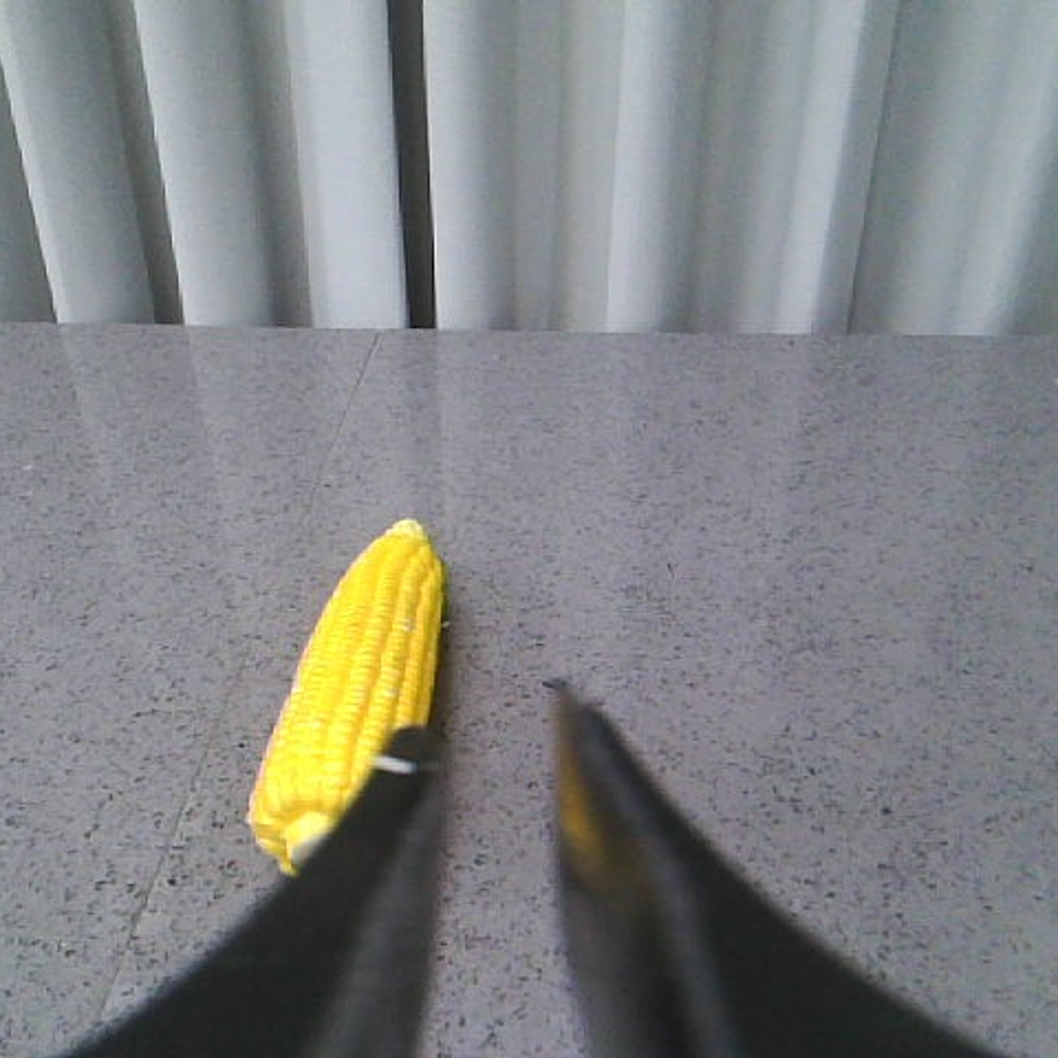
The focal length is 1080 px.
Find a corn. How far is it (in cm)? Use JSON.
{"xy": [364, 682], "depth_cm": 35.0}
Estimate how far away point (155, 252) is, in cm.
76.1
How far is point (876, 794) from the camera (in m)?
0.371
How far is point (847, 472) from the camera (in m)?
0.561
